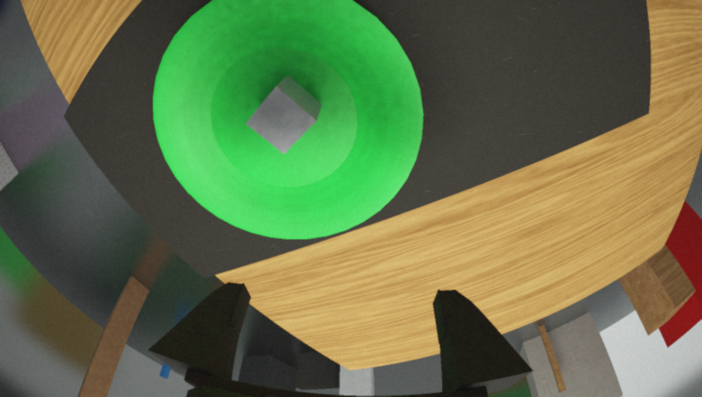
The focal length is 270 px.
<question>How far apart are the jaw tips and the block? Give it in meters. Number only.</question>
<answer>0.097</answer>
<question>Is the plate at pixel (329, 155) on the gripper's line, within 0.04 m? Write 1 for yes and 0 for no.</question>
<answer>1</answer>
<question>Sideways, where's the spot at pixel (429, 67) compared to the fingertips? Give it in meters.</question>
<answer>right by 0.050</answer>
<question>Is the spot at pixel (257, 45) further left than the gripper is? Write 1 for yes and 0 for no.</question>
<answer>1</answer>
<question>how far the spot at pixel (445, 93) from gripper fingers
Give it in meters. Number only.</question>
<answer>0.140</answer>
